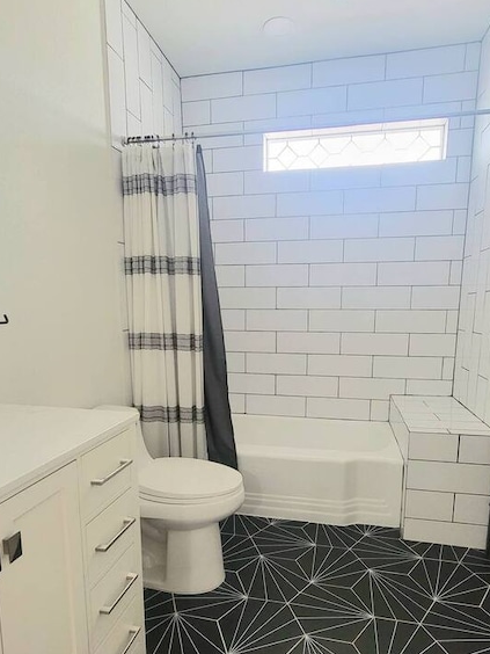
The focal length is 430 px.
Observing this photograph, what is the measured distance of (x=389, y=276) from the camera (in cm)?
275

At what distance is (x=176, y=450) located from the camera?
2152 millimetres

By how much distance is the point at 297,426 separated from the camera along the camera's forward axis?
2839 mm

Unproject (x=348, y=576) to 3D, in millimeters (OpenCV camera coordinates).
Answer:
(447, 1083, 1739)

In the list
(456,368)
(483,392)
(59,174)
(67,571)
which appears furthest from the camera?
(456,368)

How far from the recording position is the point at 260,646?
1368mm

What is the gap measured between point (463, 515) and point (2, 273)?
2.20 meters

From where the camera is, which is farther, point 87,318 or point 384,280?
point 384,280

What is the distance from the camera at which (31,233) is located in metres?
1.64

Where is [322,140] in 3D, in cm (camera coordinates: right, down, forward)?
(49, -114, 286)

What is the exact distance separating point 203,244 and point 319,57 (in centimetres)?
146

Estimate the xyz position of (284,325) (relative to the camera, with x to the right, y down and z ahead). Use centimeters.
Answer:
(27, 1, 290)

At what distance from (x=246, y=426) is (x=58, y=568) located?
6.75ft

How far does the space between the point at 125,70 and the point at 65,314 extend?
1324mm

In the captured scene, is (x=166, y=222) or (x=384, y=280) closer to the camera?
(x=166, y=222)

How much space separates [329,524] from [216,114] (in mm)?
2634

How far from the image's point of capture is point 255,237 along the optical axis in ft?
9.65

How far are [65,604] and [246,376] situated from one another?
6.93 ft

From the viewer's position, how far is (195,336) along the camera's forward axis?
2139 mm

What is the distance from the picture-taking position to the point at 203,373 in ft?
7.09

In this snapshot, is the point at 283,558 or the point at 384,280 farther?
the point at 384,280

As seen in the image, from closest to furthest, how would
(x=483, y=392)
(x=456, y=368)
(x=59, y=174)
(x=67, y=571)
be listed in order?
(x=67, y=571)
(x=59, y=174)
(x=483, y=392)
(x=456, y=368)

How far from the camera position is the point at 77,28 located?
1963 mm
